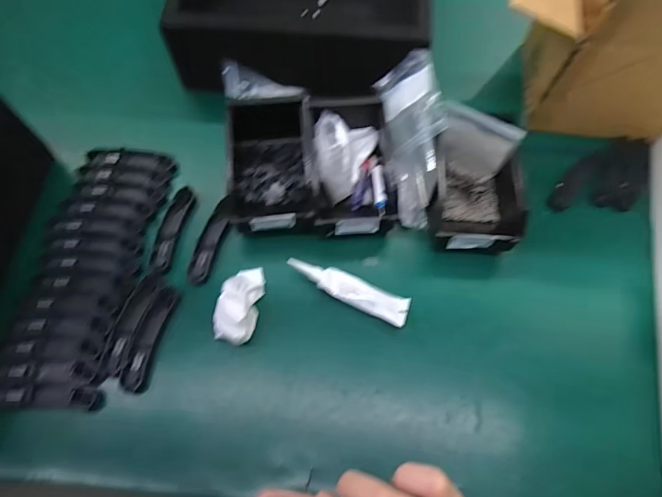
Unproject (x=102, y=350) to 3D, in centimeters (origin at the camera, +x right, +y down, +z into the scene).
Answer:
(-26.0, 11.7, 47.8)

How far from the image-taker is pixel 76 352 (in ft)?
1.575

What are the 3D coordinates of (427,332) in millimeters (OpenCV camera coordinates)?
(116, 100, 499)

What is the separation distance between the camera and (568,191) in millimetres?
577

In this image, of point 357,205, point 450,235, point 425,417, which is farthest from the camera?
point 357,205

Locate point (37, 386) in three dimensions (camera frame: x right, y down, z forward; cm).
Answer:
(-33.5, 15.8, 47.7)

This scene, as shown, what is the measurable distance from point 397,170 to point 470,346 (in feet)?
0.784

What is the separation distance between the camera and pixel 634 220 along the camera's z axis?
0.577 metres

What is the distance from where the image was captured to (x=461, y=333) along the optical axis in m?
0.503

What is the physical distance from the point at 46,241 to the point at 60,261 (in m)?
0.066

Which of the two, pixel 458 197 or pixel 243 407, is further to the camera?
pixel 458 197

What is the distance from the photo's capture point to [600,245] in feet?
1.850

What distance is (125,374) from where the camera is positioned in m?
0.473

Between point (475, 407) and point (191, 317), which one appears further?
point (191, 317)

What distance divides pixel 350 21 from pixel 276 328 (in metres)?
0.506

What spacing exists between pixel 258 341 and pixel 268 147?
0.284 m

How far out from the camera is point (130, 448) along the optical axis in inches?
17.59

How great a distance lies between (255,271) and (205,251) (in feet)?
0.229

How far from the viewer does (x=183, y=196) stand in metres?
0.554

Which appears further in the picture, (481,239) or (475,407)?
(481,239)

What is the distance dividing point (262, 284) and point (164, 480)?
0.231 m

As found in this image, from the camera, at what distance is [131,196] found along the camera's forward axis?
570 mm

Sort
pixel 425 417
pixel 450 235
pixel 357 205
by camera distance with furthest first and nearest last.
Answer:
pixel 357 205
pixel 450 235
pixel 425 417
